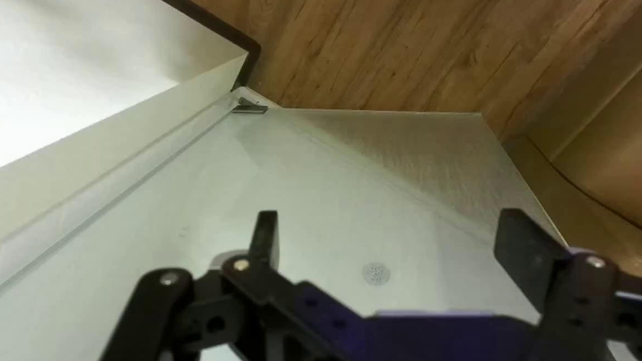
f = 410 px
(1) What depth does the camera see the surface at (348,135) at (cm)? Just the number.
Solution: 77.1
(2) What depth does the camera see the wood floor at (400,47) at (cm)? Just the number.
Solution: 83.8
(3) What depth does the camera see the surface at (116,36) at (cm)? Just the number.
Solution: 56.6
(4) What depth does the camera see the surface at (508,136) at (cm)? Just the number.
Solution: 90.2
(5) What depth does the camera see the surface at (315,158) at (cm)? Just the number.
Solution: 67.5
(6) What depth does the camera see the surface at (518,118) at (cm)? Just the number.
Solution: 87.8
